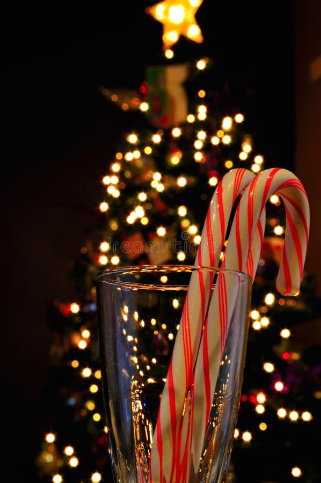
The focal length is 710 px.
The true width of the candy cane at (x=239, y=262) is 3.8 cm.
The distance of the candy cane at (x=239, y=262) from the glass rim at (x=161, y=270) is about 4.2 cm.
At full length, the glass rim at (x=161, y=270) measures close to 6.8 cm.
The distance between the lens and the candy cane at (x=239, y=262) is 34.1 cm.
